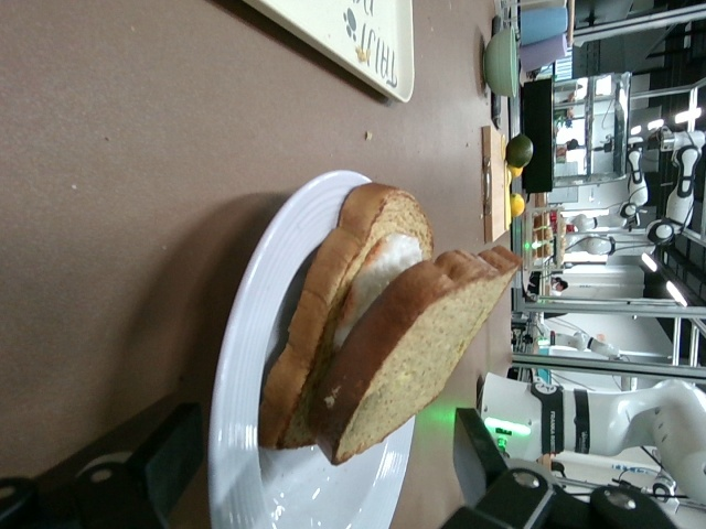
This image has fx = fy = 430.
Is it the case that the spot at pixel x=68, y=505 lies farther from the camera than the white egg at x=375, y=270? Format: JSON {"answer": false}
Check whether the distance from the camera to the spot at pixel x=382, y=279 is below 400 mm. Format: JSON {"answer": true}
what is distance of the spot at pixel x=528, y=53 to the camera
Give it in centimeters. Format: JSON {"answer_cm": 110.2}
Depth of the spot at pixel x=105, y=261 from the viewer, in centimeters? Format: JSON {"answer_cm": 13.2}
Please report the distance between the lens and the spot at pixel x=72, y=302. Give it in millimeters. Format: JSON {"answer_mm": 123}
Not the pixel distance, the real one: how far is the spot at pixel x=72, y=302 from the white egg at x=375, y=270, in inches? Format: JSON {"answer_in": 4.9}
